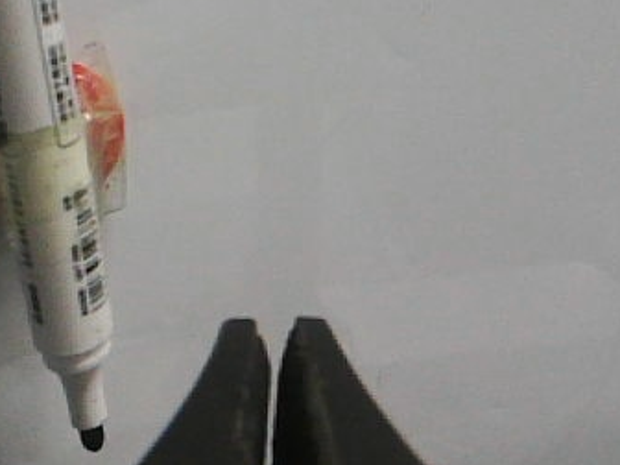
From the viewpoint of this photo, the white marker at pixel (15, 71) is 6 in away.
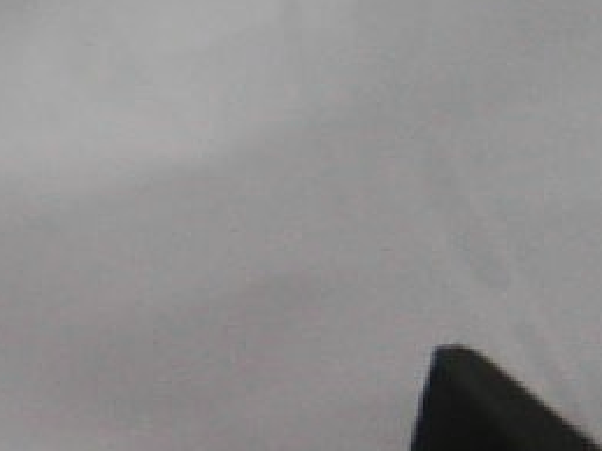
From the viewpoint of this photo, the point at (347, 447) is 10 in away.
